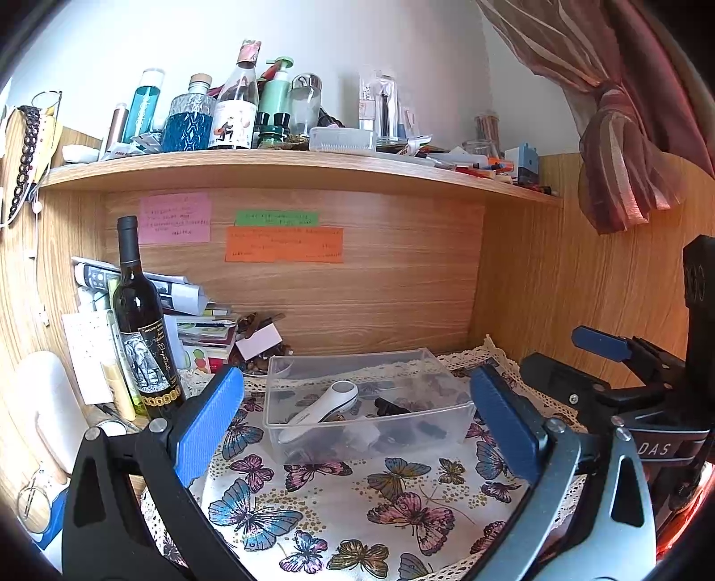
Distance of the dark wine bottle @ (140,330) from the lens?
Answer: About 24.5 cm
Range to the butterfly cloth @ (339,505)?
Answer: About 22.2 cm
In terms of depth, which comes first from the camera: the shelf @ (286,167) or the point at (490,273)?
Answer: The shelf @ (286,167)
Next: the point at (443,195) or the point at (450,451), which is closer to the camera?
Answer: The point at (450,451)
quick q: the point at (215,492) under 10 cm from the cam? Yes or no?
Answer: No
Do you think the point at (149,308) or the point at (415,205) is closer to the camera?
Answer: The point at (149,308)
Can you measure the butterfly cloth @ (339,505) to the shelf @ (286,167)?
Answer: About 35.2 cm
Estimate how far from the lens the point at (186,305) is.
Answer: About 32.7 cm
